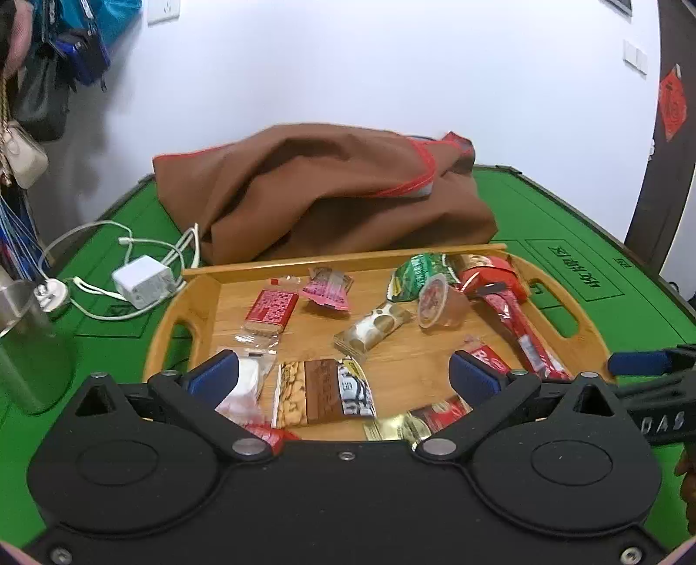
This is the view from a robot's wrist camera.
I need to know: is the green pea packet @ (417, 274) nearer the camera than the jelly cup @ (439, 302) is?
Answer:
no
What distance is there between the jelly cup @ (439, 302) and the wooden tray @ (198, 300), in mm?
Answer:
213 millimeters
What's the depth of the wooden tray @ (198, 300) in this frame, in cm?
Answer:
28 centimeters
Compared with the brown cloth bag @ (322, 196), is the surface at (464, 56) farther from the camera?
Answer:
yes
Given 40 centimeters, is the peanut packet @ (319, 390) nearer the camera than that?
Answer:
yes
